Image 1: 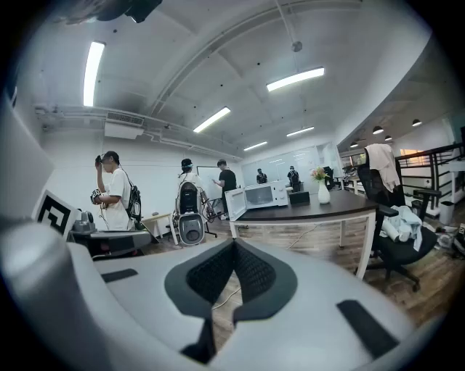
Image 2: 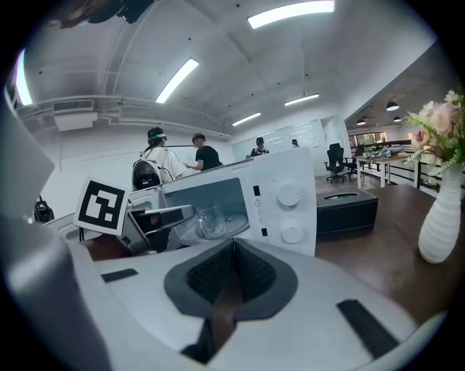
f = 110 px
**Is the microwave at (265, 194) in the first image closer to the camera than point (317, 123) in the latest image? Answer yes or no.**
yes

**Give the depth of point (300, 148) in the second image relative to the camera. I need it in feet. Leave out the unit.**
0.5

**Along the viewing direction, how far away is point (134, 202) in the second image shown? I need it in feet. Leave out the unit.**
0.8

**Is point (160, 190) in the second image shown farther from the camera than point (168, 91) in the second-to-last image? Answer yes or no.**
no

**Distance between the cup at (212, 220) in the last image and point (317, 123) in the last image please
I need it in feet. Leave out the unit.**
18.3

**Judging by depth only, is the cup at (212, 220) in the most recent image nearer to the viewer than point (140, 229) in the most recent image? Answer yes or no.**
no

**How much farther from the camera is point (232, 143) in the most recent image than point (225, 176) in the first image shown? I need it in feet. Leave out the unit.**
10.4

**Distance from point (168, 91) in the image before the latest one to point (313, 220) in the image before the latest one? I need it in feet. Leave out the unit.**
11.6

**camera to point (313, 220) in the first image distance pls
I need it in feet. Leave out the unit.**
2.1

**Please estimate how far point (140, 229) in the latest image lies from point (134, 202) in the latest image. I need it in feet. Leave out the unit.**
0.8

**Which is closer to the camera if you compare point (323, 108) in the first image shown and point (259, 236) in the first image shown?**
point (259, 236) in the first image shown

